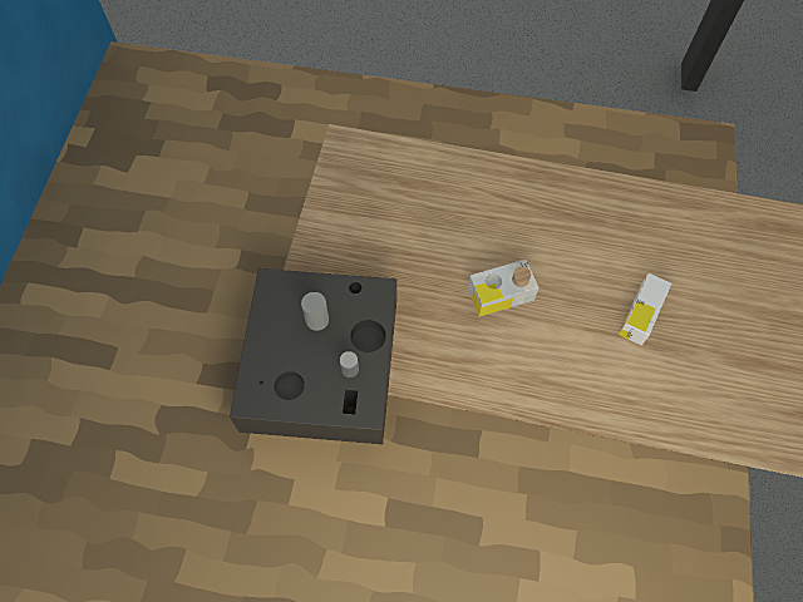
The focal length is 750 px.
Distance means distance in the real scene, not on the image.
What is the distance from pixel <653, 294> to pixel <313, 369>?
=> 14.1 inches
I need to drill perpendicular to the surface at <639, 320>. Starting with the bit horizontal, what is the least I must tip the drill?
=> 90 deg
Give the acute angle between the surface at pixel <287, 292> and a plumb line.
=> 90 deg
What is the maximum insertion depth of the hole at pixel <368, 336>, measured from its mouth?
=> 0.6 inches
